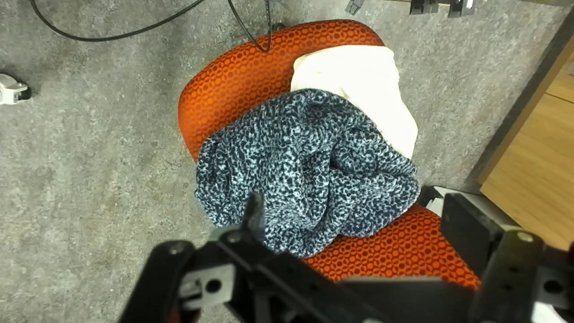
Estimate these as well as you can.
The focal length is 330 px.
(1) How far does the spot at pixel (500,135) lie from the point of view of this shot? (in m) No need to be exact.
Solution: Approx. 1.45 m
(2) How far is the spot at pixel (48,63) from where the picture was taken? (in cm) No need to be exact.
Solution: Approx. 112 cm
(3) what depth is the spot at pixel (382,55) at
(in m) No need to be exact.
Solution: Approx. 0.70 m
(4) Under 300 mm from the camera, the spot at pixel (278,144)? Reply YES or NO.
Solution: NO
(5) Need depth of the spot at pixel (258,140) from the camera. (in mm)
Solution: Approx. 625 mm
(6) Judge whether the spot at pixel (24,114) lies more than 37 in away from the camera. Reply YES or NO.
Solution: YES
